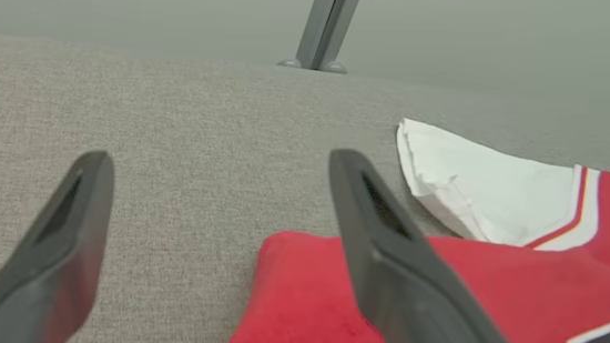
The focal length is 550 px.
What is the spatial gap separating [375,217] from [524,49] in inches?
32.90

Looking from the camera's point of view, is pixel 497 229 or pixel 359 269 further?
pixel 497 229

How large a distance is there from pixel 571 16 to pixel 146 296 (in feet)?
2.63

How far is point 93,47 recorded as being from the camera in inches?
14.82

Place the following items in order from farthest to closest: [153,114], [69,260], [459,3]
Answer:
[459,3]
[153,114]
[69,260]

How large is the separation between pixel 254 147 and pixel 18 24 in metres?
0.44

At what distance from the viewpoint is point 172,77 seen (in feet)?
1.18

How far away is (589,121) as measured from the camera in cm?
52.9

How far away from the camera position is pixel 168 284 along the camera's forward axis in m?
0.22

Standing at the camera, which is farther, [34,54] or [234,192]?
[34,54]

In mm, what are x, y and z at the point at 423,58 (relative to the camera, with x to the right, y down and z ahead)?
(169, -163, 805)

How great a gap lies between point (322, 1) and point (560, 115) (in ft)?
1.04

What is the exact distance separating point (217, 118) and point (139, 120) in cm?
4.9

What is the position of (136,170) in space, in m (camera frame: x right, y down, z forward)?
(-0.083, 0.000, 0.267)

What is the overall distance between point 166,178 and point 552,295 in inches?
6.63

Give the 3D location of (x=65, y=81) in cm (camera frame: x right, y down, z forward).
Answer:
(-14.7, -5.4, 31.9)

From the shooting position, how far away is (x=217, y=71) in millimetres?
386

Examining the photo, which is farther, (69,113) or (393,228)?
(69,113)

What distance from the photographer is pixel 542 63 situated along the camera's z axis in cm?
86.5

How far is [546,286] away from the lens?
0.689ft

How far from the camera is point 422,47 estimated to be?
2.603 feet

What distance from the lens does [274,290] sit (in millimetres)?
191

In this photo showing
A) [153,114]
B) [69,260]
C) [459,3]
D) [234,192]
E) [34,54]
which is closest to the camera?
[69,260]
